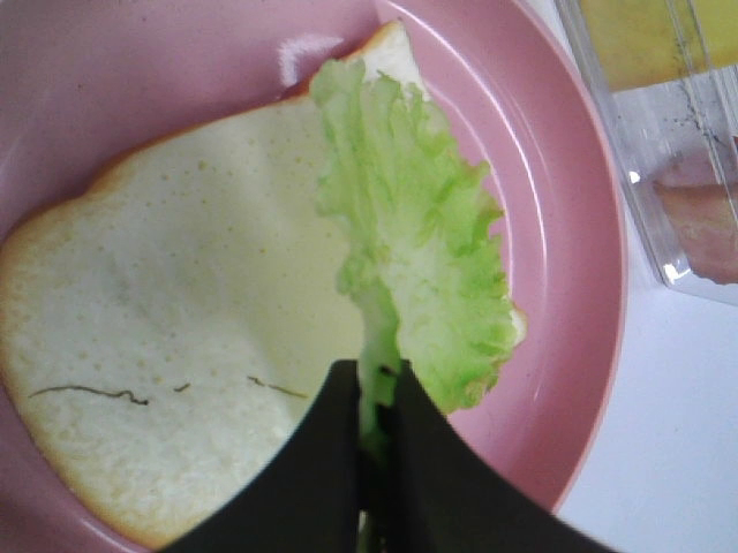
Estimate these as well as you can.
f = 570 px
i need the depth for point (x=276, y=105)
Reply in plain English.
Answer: The camera sees point (x=276, y=105) at a depth of 0.149 metres.
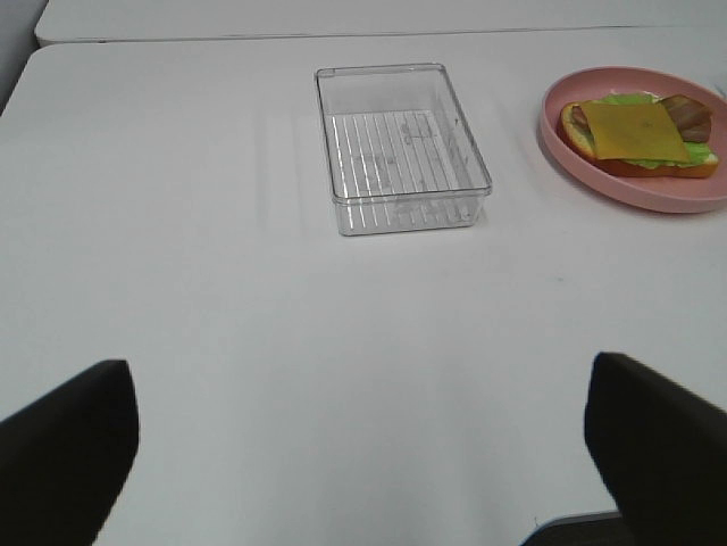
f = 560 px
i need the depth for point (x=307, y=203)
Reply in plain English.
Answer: The camera sees point (x=307, y=203) at a depth of 0.507 metres.
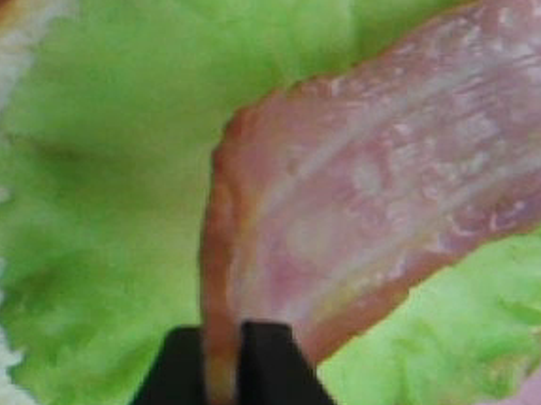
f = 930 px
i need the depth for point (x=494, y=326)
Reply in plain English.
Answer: The camera sees point (x=494, y=326) at a depth of 0.191 metres.
